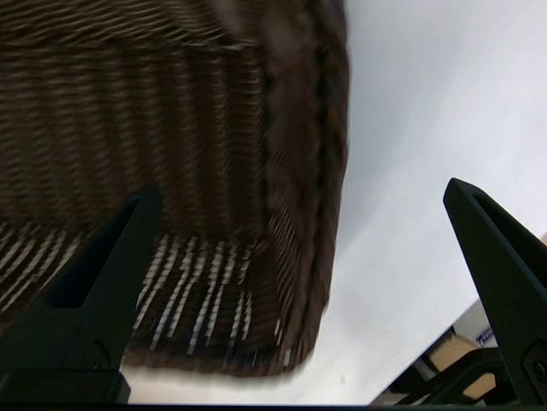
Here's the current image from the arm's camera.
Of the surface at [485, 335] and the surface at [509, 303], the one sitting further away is the surface at [485, 335].
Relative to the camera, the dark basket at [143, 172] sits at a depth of 10 inches.
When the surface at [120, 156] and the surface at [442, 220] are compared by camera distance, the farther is the surface at [442, 220].
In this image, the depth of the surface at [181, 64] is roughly 9 inches.
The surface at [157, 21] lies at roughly 9 inches from the camera.
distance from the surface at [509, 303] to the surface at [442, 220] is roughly 9 inches
